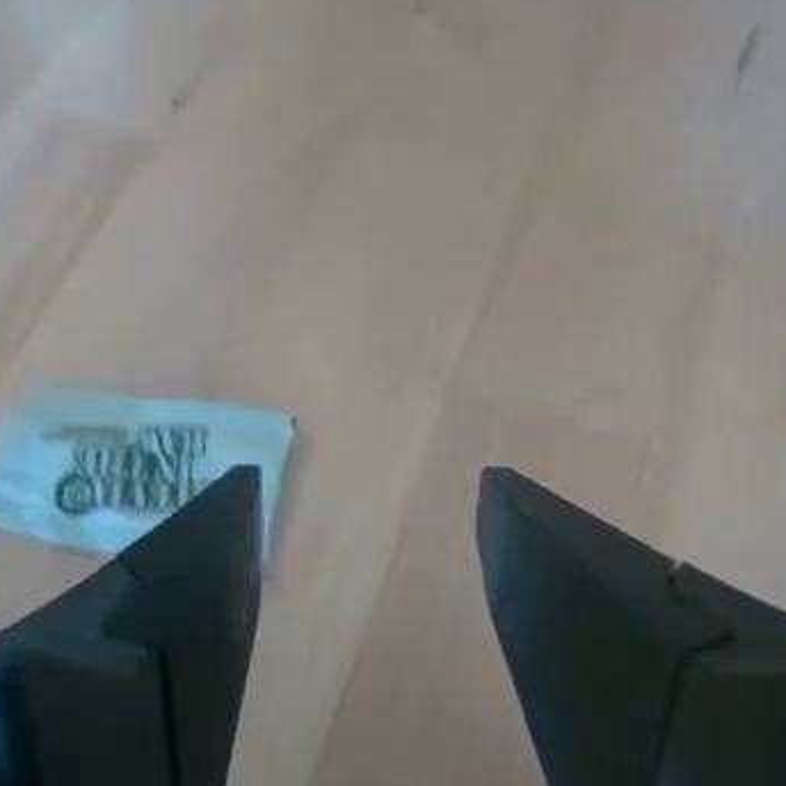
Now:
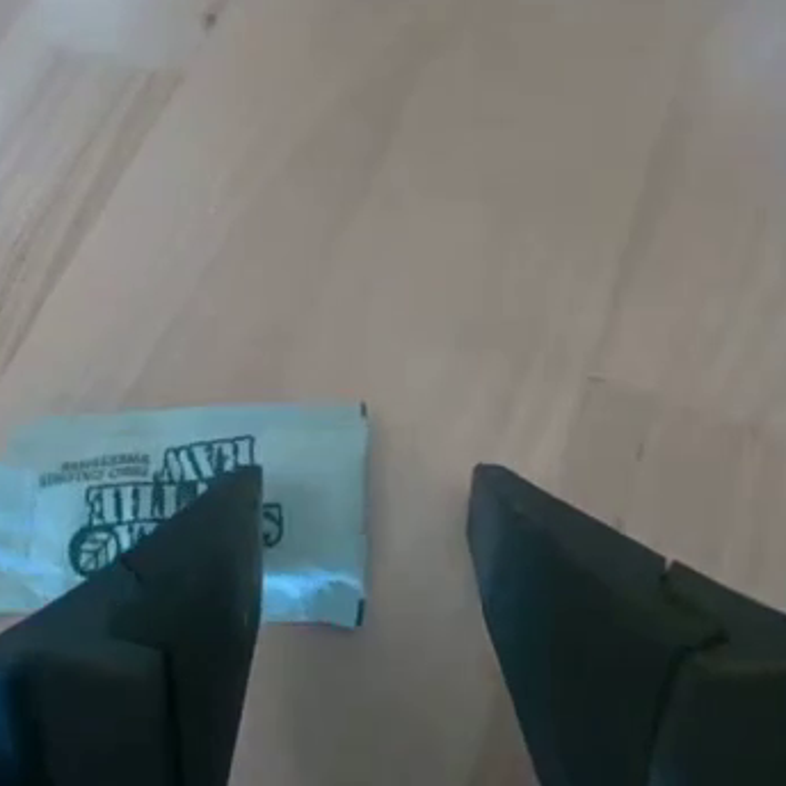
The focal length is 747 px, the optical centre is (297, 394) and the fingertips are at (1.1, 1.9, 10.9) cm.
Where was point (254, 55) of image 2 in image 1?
[212, 132]
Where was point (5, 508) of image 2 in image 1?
[13, 451]
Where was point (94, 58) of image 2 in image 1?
[84, 127]
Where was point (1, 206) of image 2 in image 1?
[6, 240]
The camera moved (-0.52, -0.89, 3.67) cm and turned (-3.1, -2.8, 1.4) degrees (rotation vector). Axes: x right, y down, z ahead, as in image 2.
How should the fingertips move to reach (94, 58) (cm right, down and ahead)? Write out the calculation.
Same point in image 1: (84, 127)
Lens distortion: small
Without the rotation = (84, 127) rotated by (3.1, 2.8, -1.4) degrees = (112, 89)
Shift in y = 89 − 58 = 31 px
Pixels from centre = 89 − 394 = -305 px
Depth = (focal length × move down − pixels from centre × move ahead) ÷ shift = (747 × (-0.89) − (-305) × 3.67) ÷ 31 = (-664.83 − (-1119.35)) ÷ 31 = 454.52 ÷ 31 = 14.7 cm
Right of the camera = (x − centre x) × depth ÷ focal length = (94 − 297) × 14.7 ÷ 747 = -4.0 cm
Down from the camera = (y − centre y) × depth ÷ focal length = (58 − 394) × 14.7 ÷ 747 = -6.6 cm
From the fingertips = (right, down, depth) − fingertips = (-4.0, -6.6, 14.7) − (1.1, 1.9, 10.9) = (-5.1, -8.5, 3.8) cm
Between the fingers? no
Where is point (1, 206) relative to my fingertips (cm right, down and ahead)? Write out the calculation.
Same point in image 1: (6, 240)
Lens distortion: small
Without the rotation = (6, 240) rotated by (3.1, 2.8, -1.4) degrees = (40, 207)
Shift in x = 40 − 1 = 39 px
Pixels from centre = 40 − 297 = -257 px
Depth = (focal length × move right − pixels from centre × move ahead) ÷ shift = (747 × (-0.52) − (-257) × 3.67) ÷ 39 = (-388.44 − (-943.19)) ÷ 39 = 554.75 ÷ 39 = 14.2 cm
Right of the camera = (x − centre x) × depth ÷ focal length = (1 − 297) × 14.2 ÷ 747 = -5.6 cm
Down from the camera = (y − centre y) × depth ÷ focal length = (206 − 394) × 14.2 ÷ 747 = -3.6 cm
From the fingertips = (right, down, depth) − fingertips = (-5.6, -3.6, 14.2) − (1.1, 1.9, 10.9) = (-6.7, -5.5, 3.3) cm
Between the fingers? no
